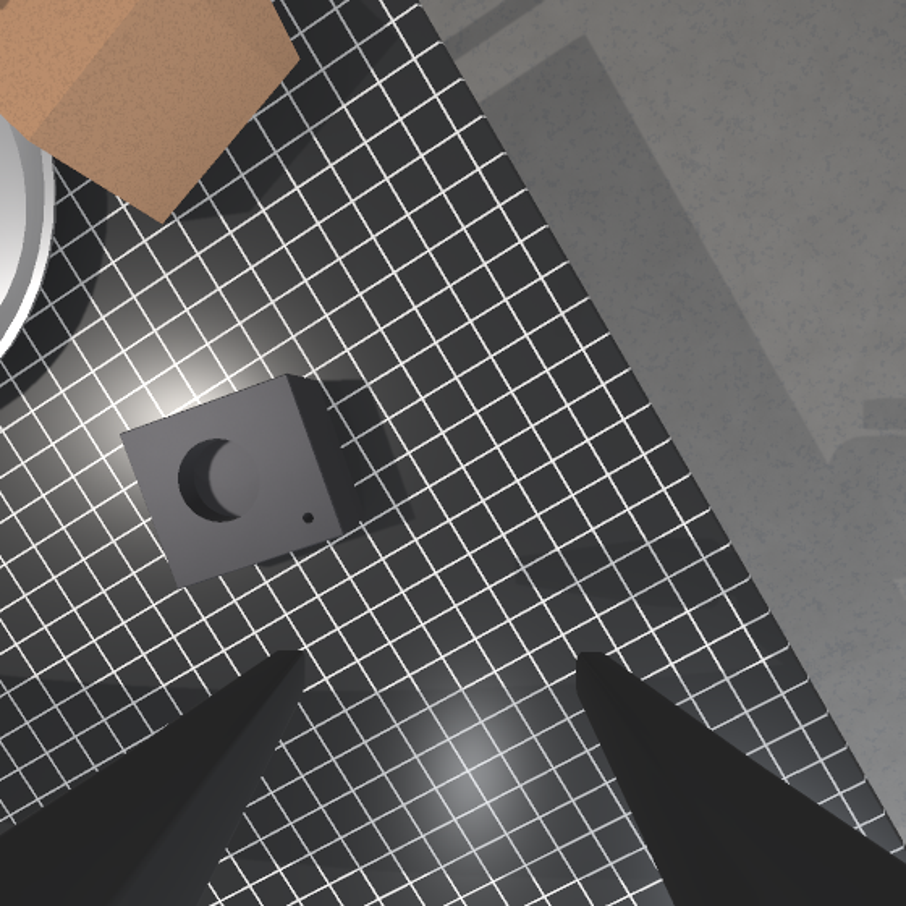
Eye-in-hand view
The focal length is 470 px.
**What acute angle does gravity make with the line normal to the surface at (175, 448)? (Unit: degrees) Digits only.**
1

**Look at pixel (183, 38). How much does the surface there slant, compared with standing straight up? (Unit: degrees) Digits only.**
0

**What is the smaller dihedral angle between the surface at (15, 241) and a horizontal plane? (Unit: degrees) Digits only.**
2

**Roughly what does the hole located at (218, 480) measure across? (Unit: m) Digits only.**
0.032

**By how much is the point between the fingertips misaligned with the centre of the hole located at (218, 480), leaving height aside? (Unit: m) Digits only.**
0.098

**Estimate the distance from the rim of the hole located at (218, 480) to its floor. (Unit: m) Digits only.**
0.010

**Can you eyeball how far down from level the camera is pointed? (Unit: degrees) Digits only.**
85

